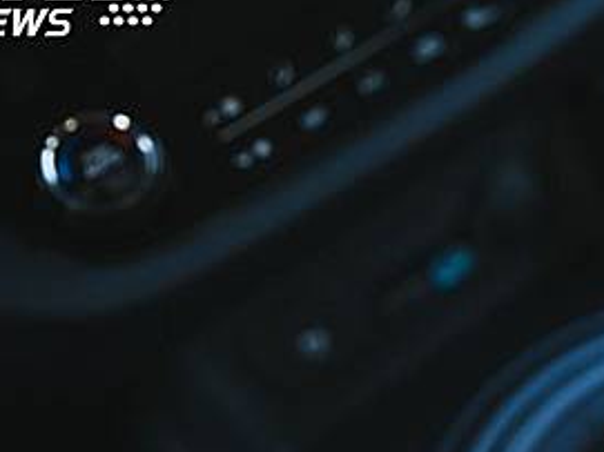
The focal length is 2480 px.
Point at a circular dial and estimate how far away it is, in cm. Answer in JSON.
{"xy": [101, 165], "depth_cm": 78.7}
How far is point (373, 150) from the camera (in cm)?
84.9
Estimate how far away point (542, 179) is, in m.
0.956
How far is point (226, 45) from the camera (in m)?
0.810
